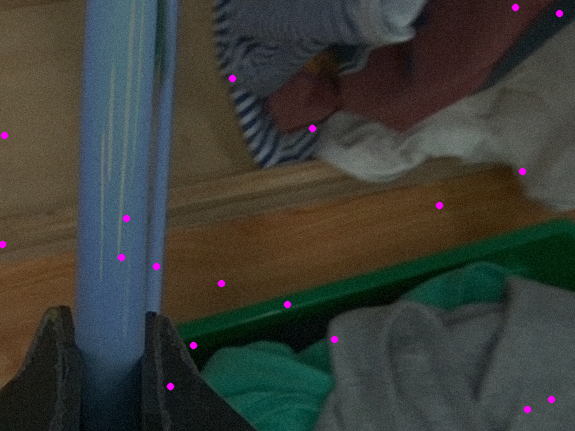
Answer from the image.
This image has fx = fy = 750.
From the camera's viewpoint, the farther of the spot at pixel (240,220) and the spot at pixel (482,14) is the spot at pixel (240,220).
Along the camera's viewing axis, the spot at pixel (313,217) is 606mm out.
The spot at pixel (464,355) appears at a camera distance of 451mm.
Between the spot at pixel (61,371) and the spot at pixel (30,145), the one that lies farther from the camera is the spot at pixel (30,145).
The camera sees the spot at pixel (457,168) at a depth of 624mm.
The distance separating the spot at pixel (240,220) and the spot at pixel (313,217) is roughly 57mm.
